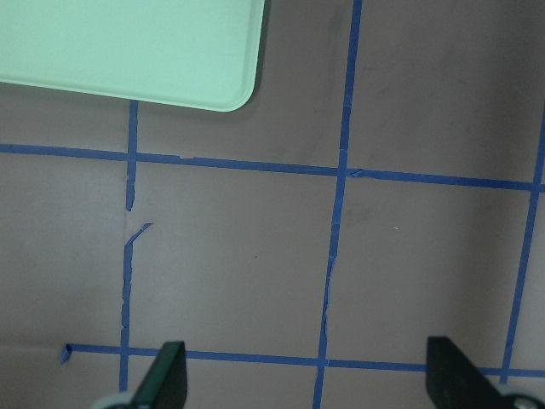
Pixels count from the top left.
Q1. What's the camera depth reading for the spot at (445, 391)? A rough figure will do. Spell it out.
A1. One hundred twenty-nine millimetres.

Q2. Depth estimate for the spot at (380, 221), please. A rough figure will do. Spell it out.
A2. Four hundred seventy-seven millimetres.

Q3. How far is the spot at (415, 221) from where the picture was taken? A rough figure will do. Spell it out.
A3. Four hundred seventy-eight millimetres.

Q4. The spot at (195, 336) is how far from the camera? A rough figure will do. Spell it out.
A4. Four hundred eighty-eight millimetres.

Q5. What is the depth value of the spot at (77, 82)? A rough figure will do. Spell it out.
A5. Four hundred forty-four millimetres.

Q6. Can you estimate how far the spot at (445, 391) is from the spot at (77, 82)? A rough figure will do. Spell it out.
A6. Four hundred sixty-five millimetres.

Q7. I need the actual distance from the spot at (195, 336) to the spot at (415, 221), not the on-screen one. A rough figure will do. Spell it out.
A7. Three hundred four millimetres.

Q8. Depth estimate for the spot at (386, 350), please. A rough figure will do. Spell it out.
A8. Four hundred ninety-eight millimetres.

